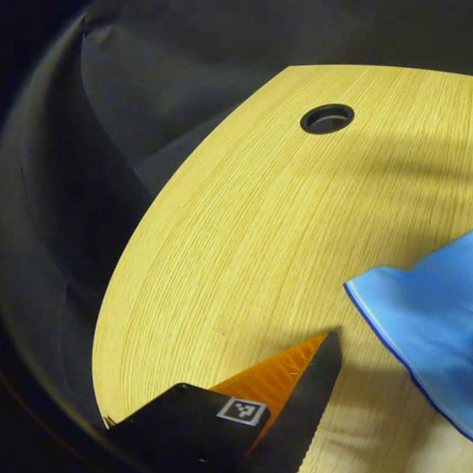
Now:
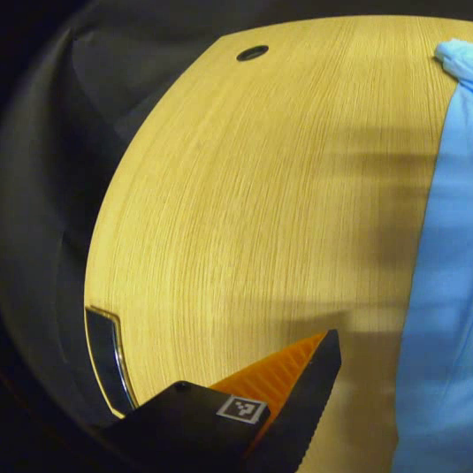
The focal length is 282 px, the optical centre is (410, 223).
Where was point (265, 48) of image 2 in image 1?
[353, 108]
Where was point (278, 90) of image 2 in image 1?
[375, 228]
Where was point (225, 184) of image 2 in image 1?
hidden
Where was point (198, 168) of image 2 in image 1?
[223, 358]
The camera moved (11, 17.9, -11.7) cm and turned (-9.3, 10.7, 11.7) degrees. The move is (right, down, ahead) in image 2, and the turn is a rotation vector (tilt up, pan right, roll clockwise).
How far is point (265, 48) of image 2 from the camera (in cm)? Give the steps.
Same point in image 1: (353, 108)
Lens distortion: too large to triangulate
Depth by eye ~ 35.1 cm
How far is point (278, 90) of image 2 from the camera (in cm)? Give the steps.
Same point in image 1: (375, 228)
Lens distortion: too large to triangulate
Depth by eye ~ 30.4 cm
